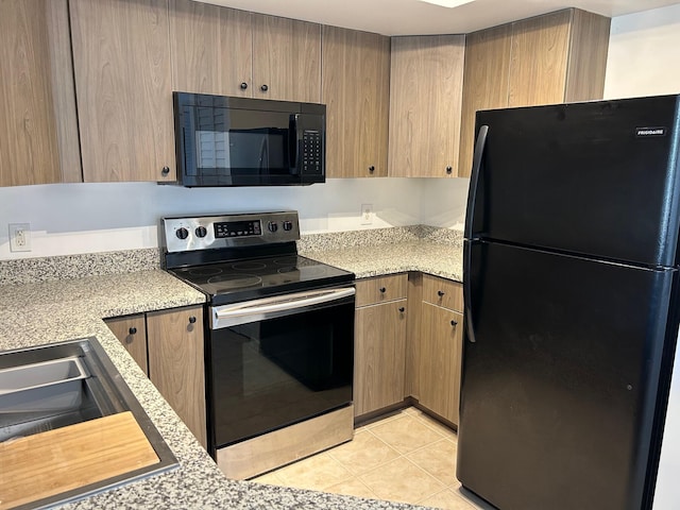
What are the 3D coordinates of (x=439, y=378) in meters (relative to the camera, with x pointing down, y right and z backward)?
(0.65, 0.53, -2.76)

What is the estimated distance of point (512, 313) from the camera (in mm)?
1937

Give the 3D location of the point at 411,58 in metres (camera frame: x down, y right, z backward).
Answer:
(-1.07, 0.39, -2.85)

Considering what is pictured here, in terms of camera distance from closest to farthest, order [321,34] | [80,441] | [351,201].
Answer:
[80,441], [321,34], [351,201]

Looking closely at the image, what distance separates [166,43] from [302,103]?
0.67 metres

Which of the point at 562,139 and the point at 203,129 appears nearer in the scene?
the point at 562,139

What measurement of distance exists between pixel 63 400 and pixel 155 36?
1495 mm

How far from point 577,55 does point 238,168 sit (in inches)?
63.8

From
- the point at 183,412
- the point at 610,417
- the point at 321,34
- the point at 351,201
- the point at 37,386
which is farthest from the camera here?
the point at 351,201

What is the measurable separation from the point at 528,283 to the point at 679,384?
54 centimetres

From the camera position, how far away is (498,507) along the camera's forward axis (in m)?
2.11

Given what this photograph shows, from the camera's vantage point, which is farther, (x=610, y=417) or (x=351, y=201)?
(x=351, y=201)

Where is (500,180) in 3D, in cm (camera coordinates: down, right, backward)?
(-28, 59, -192)

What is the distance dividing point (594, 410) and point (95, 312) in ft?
5.74

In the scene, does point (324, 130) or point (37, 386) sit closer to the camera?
point (37, 386)

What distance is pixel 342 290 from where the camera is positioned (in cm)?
248

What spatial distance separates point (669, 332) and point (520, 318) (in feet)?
1.55

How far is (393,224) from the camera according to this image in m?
3.39

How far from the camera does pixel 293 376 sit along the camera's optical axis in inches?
95.0

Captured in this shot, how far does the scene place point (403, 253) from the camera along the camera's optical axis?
308 centimetres

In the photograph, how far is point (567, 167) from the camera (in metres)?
1.73

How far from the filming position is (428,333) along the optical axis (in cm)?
278

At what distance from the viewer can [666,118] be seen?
4.87ft
